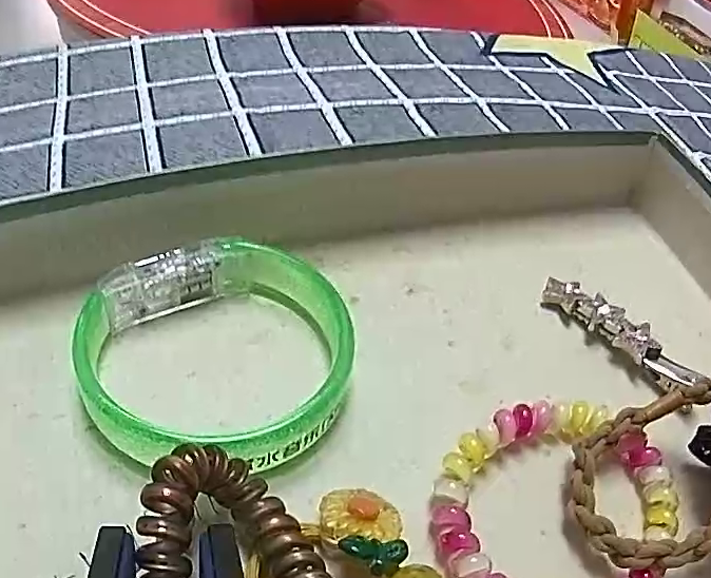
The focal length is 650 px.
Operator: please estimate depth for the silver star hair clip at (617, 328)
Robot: around 20.0 cm
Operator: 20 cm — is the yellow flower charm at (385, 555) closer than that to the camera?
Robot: yes
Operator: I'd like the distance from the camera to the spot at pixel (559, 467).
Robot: around 16.7 cm
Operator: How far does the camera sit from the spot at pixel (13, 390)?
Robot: around 16.0 cm
